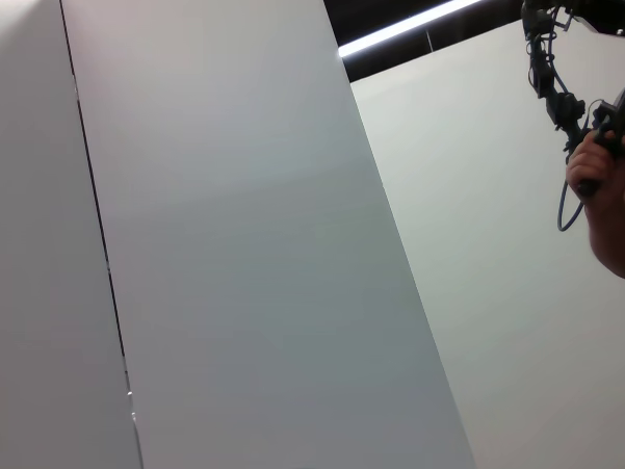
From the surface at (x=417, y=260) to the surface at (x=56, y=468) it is 1.7 m.
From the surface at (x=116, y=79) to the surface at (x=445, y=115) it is 1.6 m.
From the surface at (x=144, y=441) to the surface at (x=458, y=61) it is 2.0 m.
